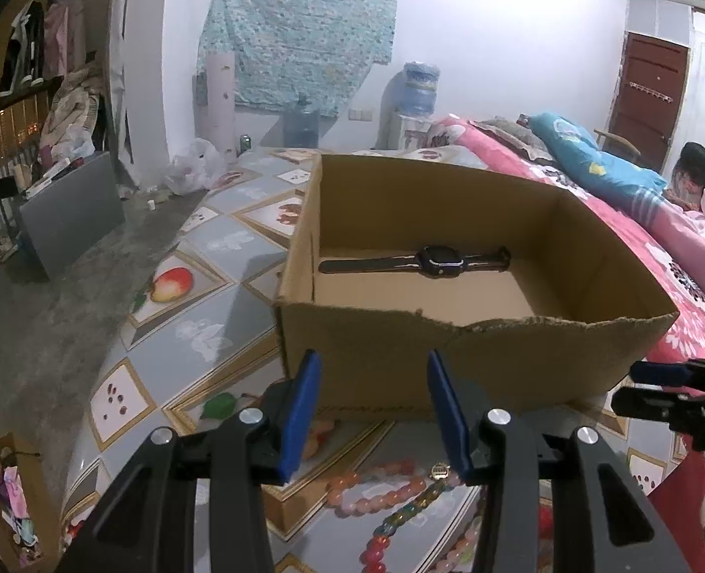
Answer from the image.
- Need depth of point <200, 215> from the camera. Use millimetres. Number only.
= 404
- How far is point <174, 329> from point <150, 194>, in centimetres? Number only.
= 171.0
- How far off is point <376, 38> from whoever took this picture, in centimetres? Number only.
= 158.6
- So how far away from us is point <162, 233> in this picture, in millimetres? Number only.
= 1202
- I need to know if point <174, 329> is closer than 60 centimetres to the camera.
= yes
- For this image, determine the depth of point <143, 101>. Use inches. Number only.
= 47.4
